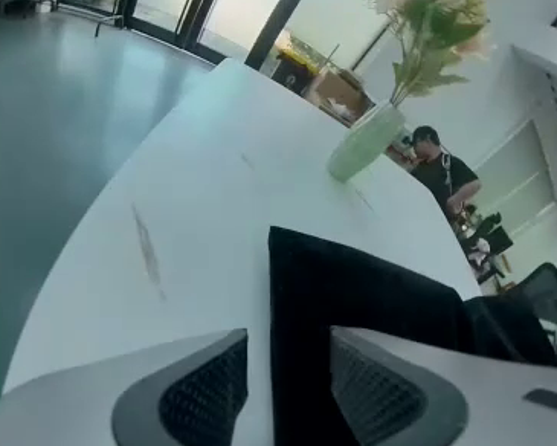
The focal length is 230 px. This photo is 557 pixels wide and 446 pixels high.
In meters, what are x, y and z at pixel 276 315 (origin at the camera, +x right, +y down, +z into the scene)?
(-0.001, 0.062, 0.148)

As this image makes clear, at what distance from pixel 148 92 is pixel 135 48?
2.811ft

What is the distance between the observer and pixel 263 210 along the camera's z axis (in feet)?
0.699

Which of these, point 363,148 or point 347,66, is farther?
point 347,66

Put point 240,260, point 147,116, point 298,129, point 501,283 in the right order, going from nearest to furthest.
point 240,260 → point 298,129 → point 147,116 → point 501,283

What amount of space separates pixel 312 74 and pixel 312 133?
2137 millimetres

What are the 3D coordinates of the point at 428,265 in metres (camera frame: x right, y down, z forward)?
(0.250, 0.072, 0.341)

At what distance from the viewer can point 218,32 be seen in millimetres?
2023

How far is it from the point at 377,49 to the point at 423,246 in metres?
2.491

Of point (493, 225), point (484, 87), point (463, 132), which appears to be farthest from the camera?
point (493, 225)

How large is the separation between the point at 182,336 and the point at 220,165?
15.5cm

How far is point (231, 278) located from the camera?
15.6cm

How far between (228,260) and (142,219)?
66 millimetres

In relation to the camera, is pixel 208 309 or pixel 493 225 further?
pixel 493 225

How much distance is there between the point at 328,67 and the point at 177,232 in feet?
7.765

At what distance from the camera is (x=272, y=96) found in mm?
396

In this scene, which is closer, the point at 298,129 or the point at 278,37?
the point at 298,129

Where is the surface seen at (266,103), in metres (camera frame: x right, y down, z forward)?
(-0.023, -0.204, 0.366)

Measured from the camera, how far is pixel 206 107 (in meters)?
0.265

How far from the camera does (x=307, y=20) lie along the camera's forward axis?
74.93 inches

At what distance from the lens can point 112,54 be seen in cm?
150.0

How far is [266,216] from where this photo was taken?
211 mm

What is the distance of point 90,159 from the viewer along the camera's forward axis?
976 mm
